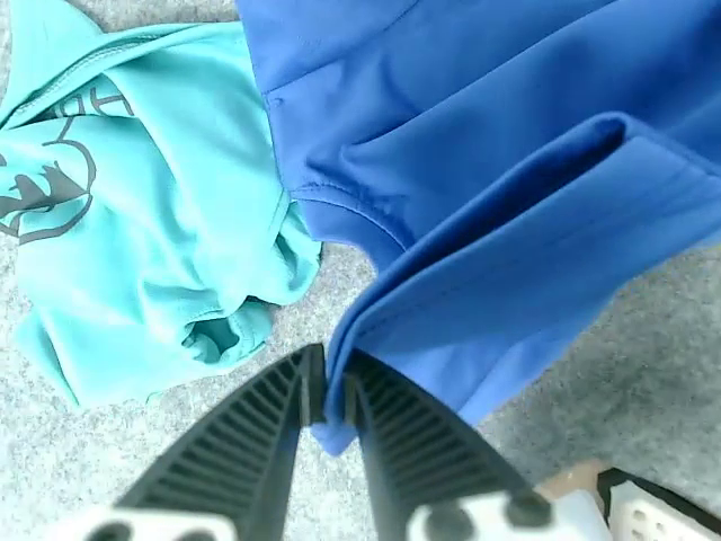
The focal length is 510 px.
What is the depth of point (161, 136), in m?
0.209
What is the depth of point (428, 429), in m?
0.098
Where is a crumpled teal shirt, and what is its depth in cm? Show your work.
Position in the image: (147, 247)
Opposite edges: (161, 25), (161, 391)
Size in the image = 391 - 25 = 366 px
Real size ≈ 17.0 cm
Depth = focal length * real size / size in the image = 510 * 17.0 / 366 = 23.7 cm
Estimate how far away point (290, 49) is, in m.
0.211
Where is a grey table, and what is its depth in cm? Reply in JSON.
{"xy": [631, 372], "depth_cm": 22.9}
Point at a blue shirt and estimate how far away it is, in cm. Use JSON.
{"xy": [486, 170], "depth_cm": 20.2}
